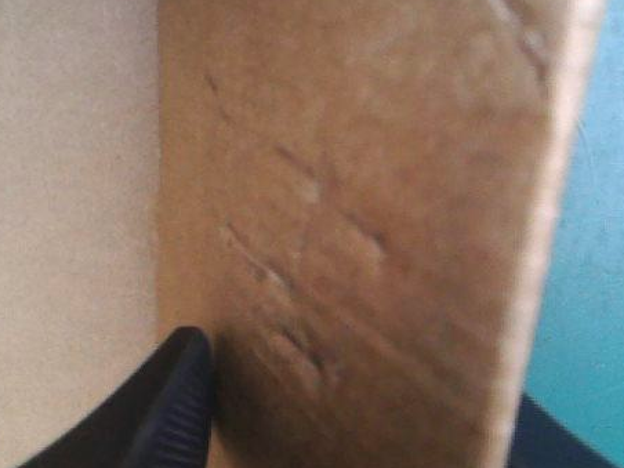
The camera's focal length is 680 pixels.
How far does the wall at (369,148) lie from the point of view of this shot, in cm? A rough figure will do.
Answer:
8 cm from the camera.
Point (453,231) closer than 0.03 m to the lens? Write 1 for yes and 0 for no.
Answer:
0
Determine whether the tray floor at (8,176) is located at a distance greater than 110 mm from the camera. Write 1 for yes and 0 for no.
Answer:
1
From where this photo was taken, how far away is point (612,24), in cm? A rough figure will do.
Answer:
About 15 cm.
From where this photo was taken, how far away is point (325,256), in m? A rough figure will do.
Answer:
Roughly 0.09 m from the viewpoint.
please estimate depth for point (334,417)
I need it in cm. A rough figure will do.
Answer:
I'd estimate 9 cm.
